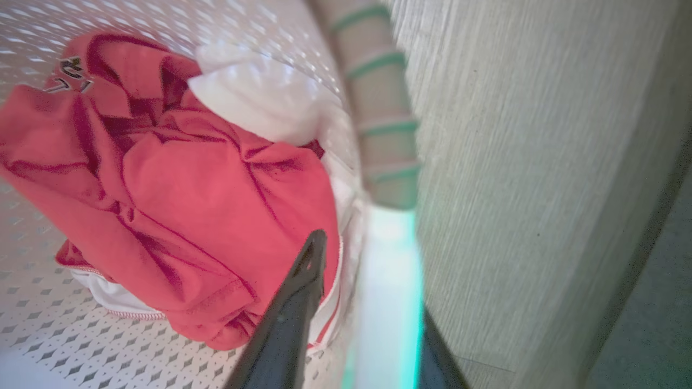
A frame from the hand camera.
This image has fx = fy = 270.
Prompt: Is the point at (525, 246) more than 90 mm from where the picture was taken? (Y/N)
Response: Y

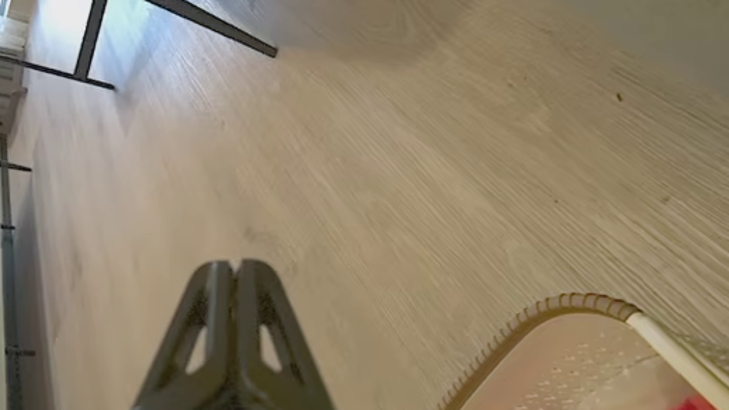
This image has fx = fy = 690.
Prompt: Is the point at (308, 253) more than 1900 mm from where the picture was taken? (Y/N)
Response: N

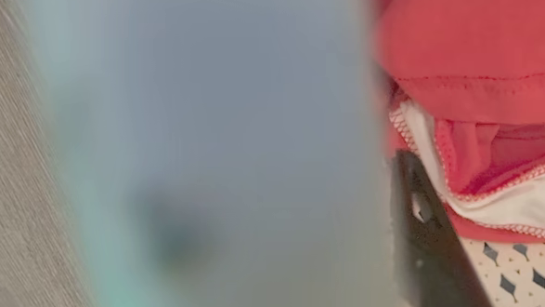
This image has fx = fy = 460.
Prompt: Is the point at (34, 254) more than 1000 mm from where the picture was taken? (Y/N)
Response: N

